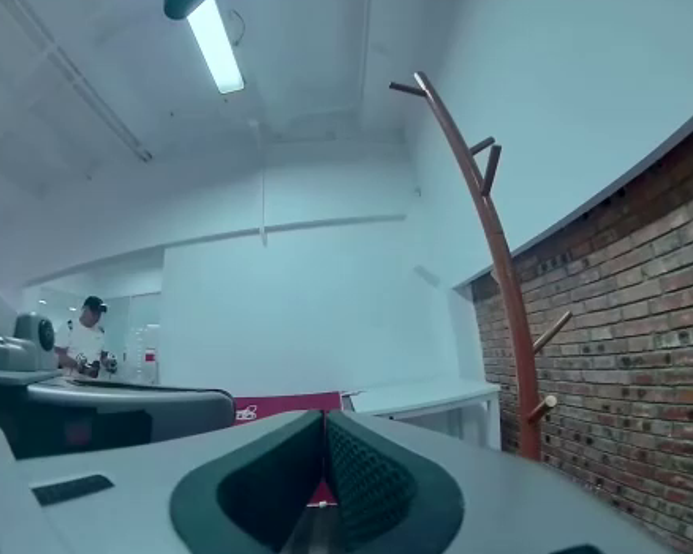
What depth does the camera see point 522,303 at, in meters? Reply in plain English.
Answer:
The camera is separated from point 522,303 by 0.3 m.
What is the direct line distance between point 176,406 and point 246,257, in meters? Reply in plain English.
Answer:
The direct distance between point 176,406 and point 246,257 works out to 2.0 m.
Is point 533,179 farther from the camera than point 394,337, or is it the other way around? Reply in plain English.
Answer:
In this photo, of point 533,179 and point 394,337, the more distant one is point 394,337.
what is distance between point 116,179 and point 394,337
Give it in meters. Reply in plain English.
Answer:
The distance separating point 116,179 and point 394,337 is roughly 3.6 m.
How far from the camera would you say point 279,375 is, in meters? Reply in plain English.
Answer:
Seen from the camera, point 279,375 lies at a depth of 1.6 m.
How far from the camera would you say point 116,179 is, in meters? Reply in plain English.
Answer:
Seen from the camera, point 116,179 lies at a depth of 2.1 m.
What distance separates point 246,257 from the camera, in meters? Reply in plain English.
Answer:
From the lens, point 246,257 is about 1.9 m away.
